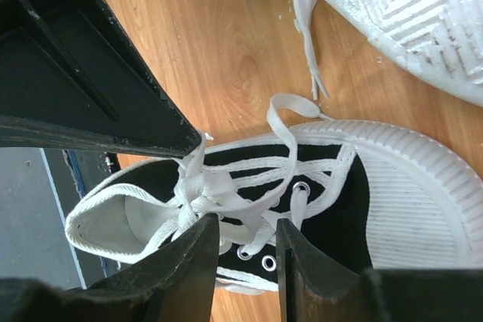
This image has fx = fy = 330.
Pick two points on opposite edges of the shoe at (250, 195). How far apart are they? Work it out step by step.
Actual size ≈ 22.4 cm
Opposite edges: (68, 215), (473, 171)
Size in pixels = √((473 - 68)² + (215 - 171)²) = 407 px
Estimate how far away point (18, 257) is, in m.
0.504
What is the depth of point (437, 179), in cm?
13.4
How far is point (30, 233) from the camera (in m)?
0.461
